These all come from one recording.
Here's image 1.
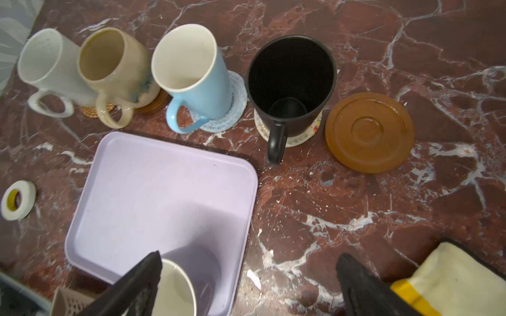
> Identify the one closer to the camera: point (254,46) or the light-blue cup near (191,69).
light-blue cup near (191,69)
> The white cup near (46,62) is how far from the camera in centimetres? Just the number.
31.5
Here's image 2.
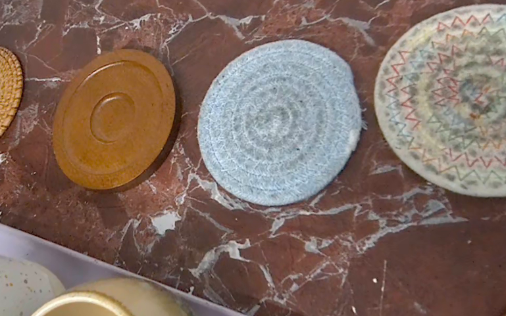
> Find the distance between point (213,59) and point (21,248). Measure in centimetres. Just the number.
20.2
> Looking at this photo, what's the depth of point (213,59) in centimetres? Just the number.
33.2
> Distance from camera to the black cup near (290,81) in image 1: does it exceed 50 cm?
no
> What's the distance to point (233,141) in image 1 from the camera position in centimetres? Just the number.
29.5
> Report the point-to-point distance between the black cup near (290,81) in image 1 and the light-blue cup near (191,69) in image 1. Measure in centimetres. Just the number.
14.6
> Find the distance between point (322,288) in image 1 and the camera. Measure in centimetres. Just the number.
23.1
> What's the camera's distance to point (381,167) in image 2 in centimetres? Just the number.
28.3
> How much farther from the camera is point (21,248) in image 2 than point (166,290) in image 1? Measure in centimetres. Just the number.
7.7
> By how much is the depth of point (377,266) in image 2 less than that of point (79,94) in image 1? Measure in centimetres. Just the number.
4.5
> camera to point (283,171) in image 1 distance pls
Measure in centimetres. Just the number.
26.9
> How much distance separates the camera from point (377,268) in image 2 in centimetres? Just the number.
26.7
